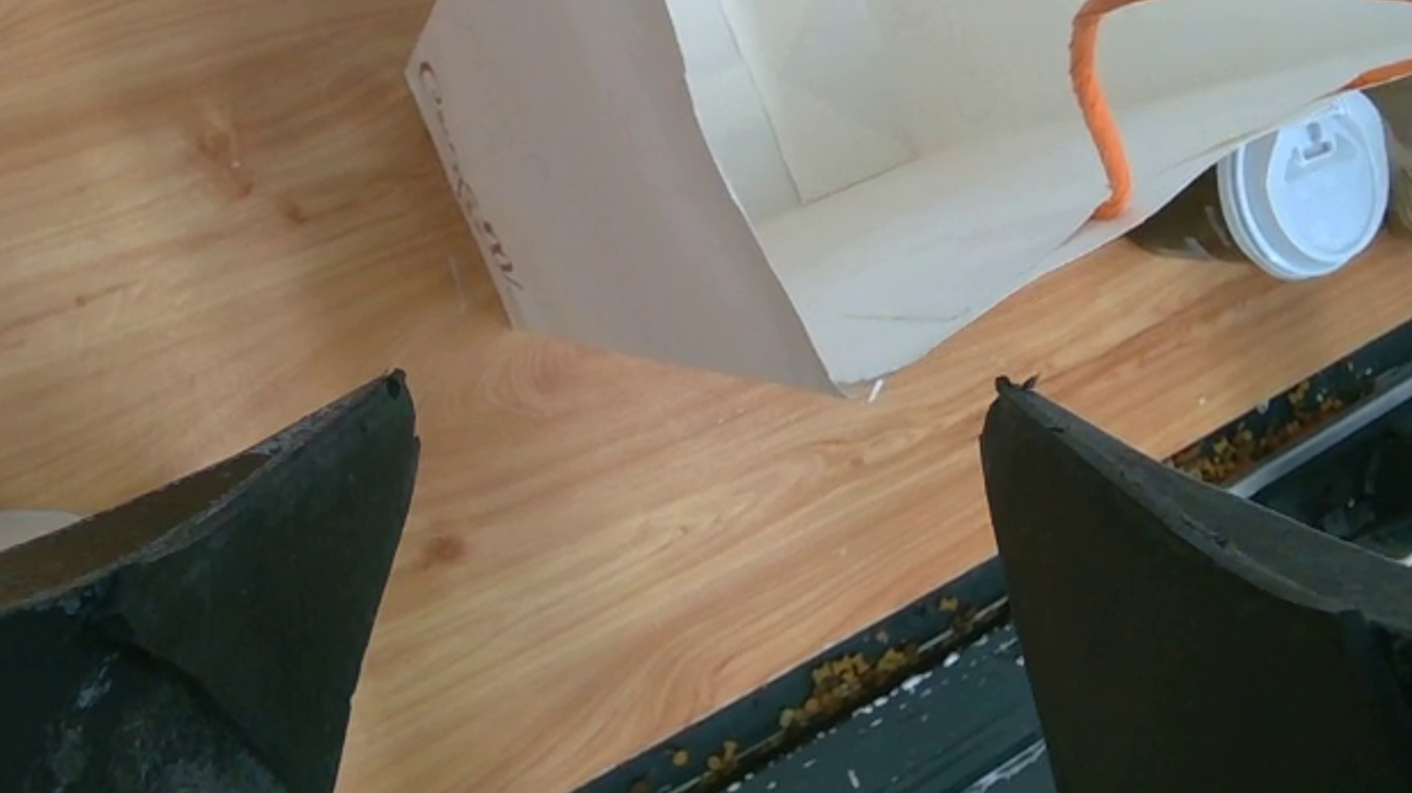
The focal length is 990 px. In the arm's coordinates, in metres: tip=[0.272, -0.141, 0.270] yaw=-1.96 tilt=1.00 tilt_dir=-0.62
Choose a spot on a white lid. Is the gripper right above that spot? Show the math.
White lid: pixel (1305, 179)
Where the gripper would land: (475, 362)
Error right in the image ≈ 0.334 m
Error up in the image ≈ 0.082 m
Image right, in the arm's axes = (cos(yaw), sin(yaw)) = (cos(-1.96), sin(-1.96)) = (-0.379, -0.925)
Image up, in the arm's axes = (-sin(yaw), cos(yaw)) = (0.925, -0.379)
Move = error right × image right + error up × image up = 0.334 × (-0.379, -0.925) + 0.082 × (0.925, -0.379) = (-0.051, -0.340) m
Goal = tip + move = (0.272, -0.141) + (-0.051, -0.340) = (0.221, -0.481) m
Length of the move = √((-0.051)² + (-0.340)²) = 0.344 m
Lined up (within 0.02 m)? 0.344 ≥ 0.02, so no
